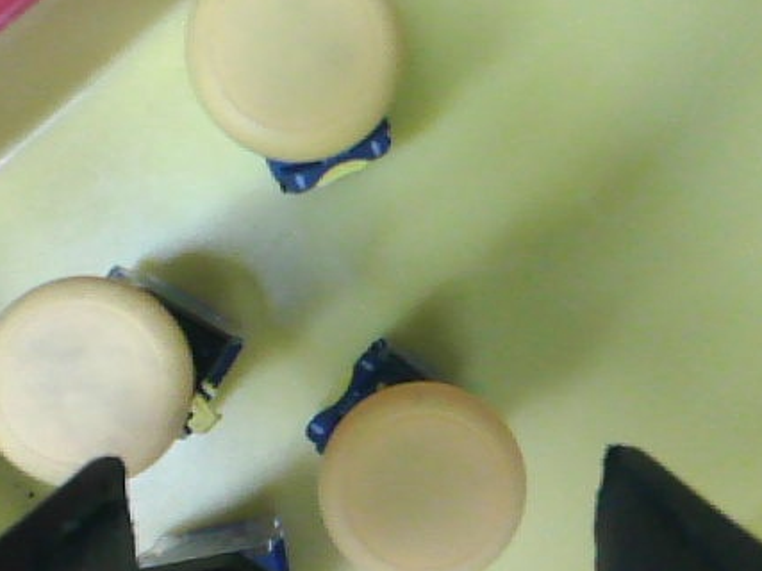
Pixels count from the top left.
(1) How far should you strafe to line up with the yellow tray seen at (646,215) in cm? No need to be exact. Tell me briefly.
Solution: For the yellow tray: 7 cm to the right.
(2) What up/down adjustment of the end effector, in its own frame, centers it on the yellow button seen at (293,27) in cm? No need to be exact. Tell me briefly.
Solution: It's 6 cm up.
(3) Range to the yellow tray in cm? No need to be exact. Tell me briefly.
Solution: The camera is 23 cm from the yellow tray.
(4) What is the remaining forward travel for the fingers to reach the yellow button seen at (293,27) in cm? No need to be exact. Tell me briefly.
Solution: 6 cm along the approach axis.
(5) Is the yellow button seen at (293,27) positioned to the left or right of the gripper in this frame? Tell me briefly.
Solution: Going by the photo, left.
